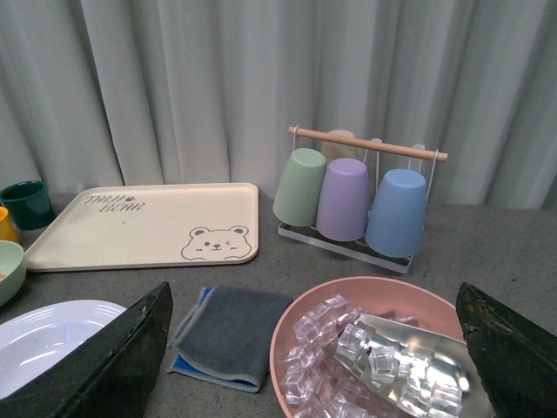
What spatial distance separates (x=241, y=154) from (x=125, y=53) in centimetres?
27.9

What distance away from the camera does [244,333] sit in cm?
42.1

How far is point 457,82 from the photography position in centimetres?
65.7

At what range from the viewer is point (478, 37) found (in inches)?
23.95

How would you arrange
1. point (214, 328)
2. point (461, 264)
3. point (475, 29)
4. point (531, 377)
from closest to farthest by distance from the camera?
point (531, 377), point (214, 328), point (461, 264), point (475, 29)

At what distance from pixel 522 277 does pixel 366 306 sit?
314mm

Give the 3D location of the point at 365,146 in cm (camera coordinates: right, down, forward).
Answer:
(13.8, -10.5, 54.8)

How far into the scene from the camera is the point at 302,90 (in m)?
0.641

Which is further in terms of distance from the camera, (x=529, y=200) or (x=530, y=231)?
(x=529, y=200)

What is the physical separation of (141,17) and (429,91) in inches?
20.72

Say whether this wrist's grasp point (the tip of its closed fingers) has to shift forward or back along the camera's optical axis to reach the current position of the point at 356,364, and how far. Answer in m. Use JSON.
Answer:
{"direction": "forward", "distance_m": 0.207}

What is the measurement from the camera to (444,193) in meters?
0.755

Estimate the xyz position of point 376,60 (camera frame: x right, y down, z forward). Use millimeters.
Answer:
(172, -269, 607)

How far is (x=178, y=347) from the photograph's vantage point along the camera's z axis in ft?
1.316

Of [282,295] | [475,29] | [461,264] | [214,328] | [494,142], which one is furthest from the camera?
[494,142]

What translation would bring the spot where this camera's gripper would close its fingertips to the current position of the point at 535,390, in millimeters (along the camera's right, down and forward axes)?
(47, 15, -27)

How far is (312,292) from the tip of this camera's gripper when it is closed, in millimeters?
271

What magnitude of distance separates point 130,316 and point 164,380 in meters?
0.356

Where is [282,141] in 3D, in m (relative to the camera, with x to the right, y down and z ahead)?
(0.007, -0.139, 0.675)

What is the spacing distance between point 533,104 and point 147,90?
2.392 ft

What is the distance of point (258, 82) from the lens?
0.635 metres

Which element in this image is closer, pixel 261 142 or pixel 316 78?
pixel 316 78

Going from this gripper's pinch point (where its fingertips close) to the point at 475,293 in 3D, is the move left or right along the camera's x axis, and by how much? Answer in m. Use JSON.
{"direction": "right", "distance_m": 0.045}

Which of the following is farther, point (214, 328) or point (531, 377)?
point (214, 328)

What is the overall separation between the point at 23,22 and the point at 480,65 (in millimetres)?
797

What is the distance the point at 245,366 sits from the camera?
379 mm

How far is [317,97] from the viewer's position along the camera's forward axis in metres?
0.675
